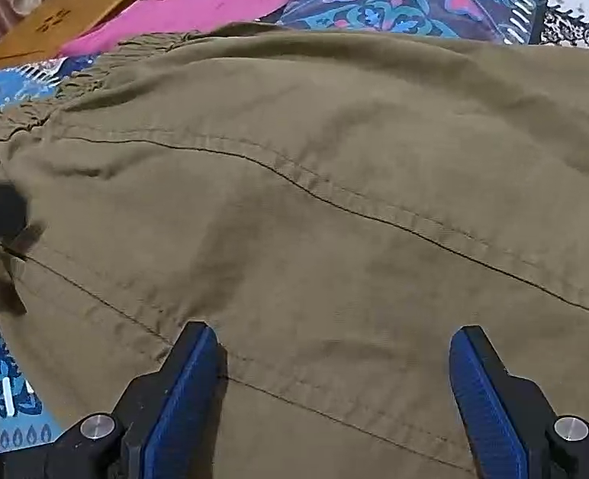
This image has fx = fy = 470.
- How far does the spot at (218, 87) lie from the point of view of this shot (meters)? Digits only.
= 0.175
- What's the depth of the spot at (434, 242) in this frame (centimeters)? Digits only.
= 12.9
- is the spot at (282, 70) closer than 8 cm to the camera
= no
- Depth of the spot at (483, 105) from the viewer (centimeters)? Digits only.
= 18.7
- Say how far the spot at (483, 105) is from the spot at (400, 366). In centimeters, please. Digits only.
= 13.0
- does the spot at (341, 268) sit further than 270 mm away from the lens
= no
